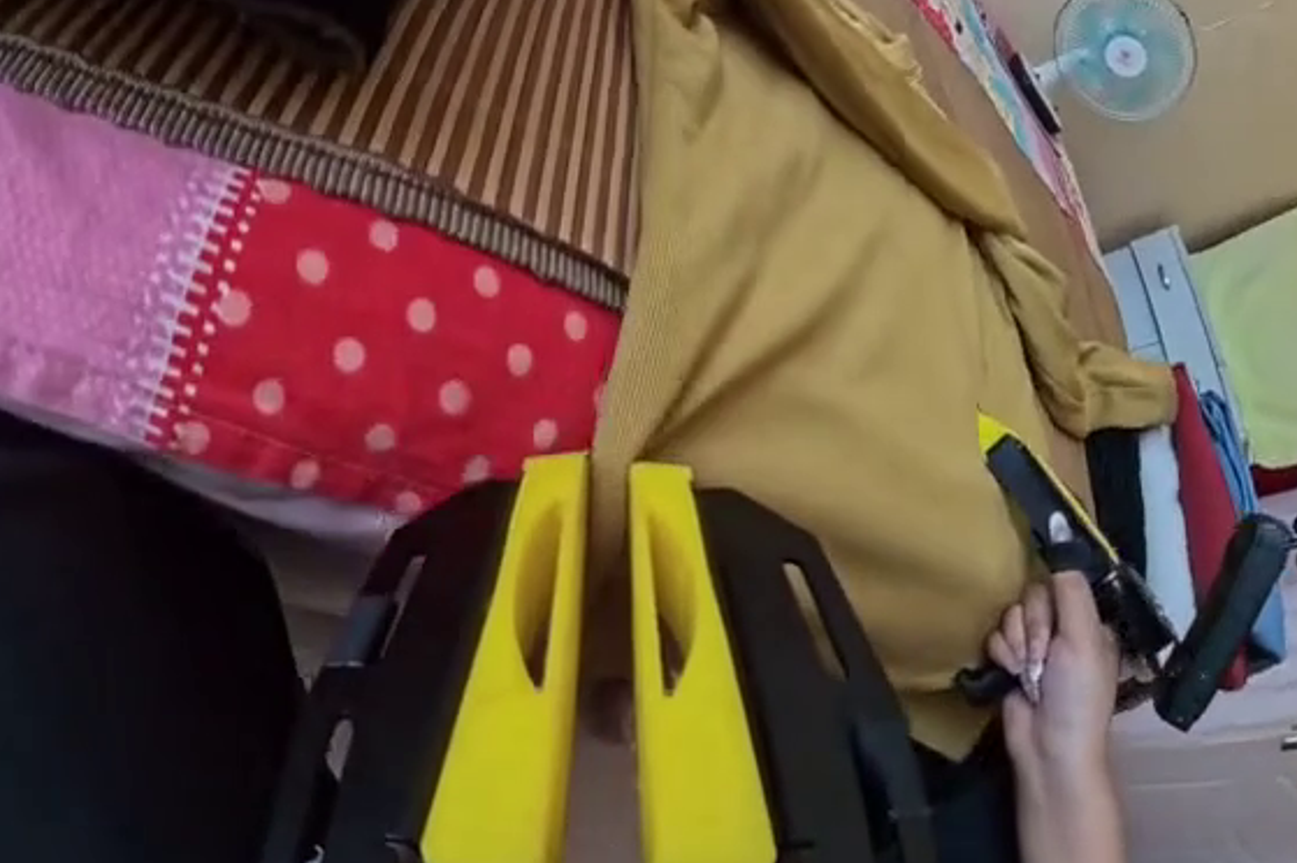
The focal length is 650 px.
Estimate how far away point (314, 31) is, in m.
0.15
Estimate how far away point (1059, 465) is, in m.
0.61
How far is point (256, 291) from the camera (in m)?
0.15
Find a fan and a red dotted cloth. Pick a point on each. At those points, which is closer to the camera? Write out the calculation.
Fan: at (1121, 49), depth ≈ 116.9 cm
Red dotted cloth: at (342, 351), depth ≈ 16.7 cm
Compare the depths: 16.7 < 116.9
Closer: red dotted cloth
